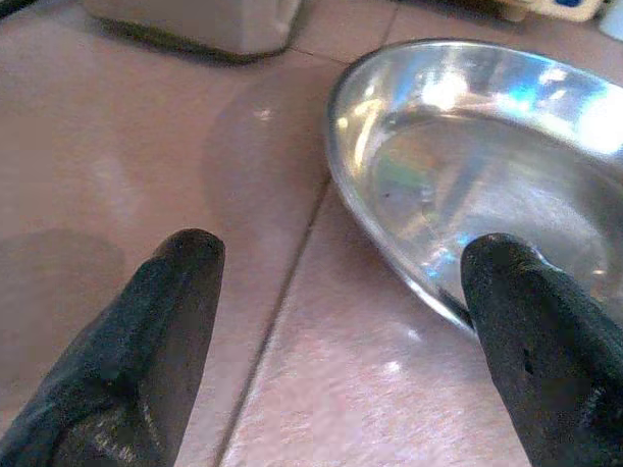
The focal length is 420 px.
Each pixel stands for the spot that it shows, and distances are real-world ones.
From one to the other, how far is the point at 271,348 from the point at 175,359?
0.06m

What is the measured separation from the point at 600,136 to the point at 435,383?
0.506 feet

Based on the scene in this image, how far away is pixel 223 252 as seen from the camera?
0.10 m

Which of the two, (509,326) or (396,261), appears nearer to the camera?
(509,326)

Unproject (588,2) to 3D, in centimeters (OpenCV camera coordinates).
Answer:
(18.6, -15.6, 27.1)

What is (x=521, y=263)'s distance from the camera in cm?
8.2

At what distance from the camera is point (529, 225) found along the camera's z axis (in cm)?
17.5

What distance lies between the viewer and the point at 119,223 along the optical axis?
0.14 m

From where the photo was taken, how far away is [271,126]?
0.19 m

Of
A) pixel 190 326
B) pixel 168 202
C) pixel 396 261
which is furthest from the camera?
pixel 168 202

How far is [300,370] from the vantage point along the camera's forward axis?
0.405 feet

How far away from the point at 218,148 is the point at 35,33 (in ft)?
0.41

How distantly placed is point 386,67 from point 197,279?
0.14m

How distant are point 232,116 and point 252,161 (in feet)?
0.10

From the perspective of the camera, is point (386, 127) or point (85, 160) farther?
point (386, 127)

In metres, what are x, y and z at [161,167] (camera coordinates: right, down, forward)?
(-0.060, -0.026, 0.164)

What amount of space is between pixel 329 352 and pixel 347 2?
9.88 inches

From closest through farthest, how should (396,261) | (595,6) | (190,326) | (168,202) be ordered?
(190,326) → (396,261) → (168,202) → (595,6)

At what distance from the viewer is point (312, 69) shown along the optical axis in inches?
8.76

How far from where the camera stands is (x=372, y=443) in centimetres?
11.4

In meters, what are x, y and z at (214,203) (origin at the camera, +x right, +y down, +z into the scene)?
(-0.037, -0.011, 0.156)

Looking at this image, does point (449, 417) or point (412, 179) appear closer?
point (449, 417)

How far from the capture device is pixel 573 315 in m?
0.07
